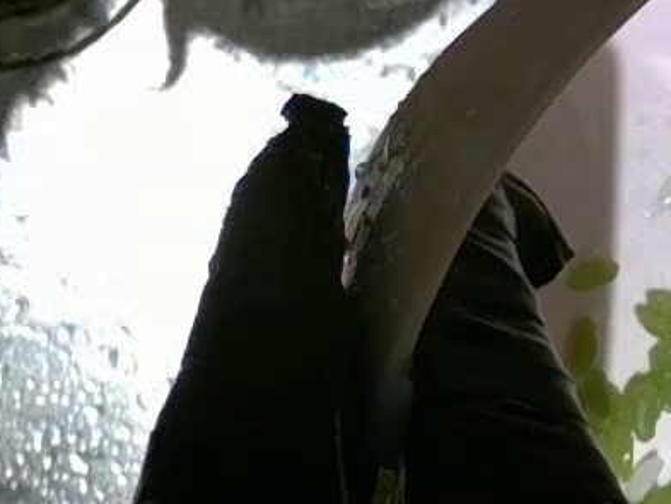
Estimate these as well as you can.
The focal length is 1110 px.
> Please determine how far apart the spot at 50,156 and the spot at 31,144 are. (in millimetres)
8mm
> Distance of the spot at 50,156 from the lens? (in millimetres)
381mm
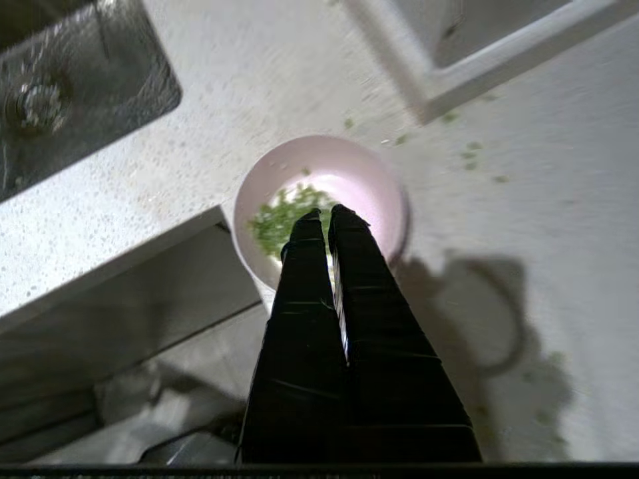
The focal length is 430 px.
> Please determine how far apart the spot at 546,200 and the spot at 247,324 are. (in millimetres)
942mm
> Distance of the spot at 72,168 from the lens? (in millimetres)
371mm
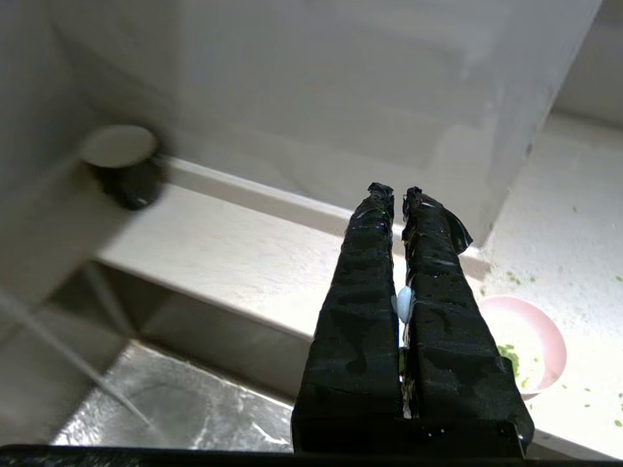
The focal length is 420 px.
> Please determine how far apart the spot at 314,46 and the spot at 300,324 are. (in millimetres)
315mm
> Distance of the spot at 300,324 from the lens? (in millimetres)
520mm
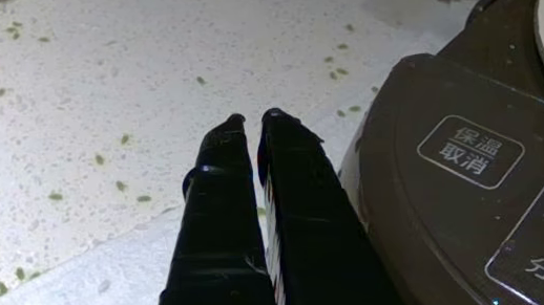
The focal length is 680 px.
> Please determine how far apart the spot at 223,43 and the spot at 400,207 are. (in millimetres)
392mm
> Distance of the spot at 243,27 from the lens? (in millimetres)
554mm
